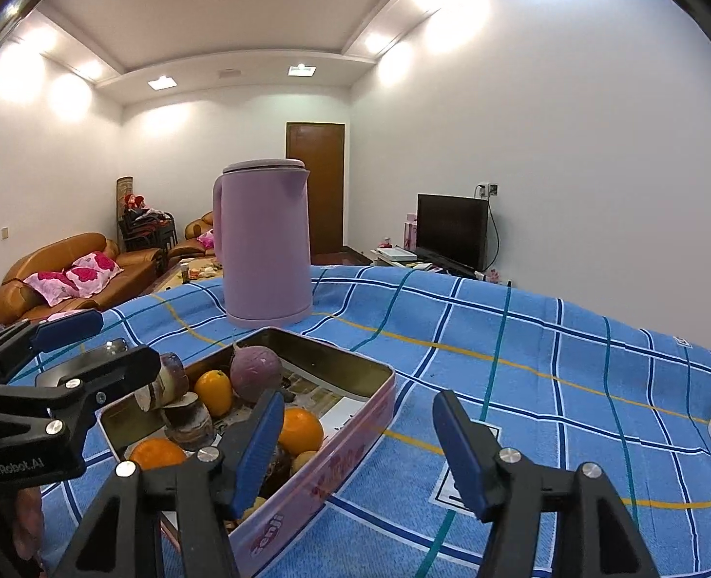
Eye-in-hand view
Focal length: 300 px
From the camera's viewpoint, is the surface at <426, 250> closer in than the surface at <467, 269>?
No

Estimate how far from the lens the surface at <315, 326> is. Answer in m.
0.40 m

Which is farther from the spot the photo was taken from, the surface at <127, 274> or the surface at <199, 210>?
The surface at <199, 210>

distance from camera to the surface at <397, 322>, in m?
0.40 m

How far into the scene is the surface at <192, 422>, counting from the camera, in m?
0.18 m

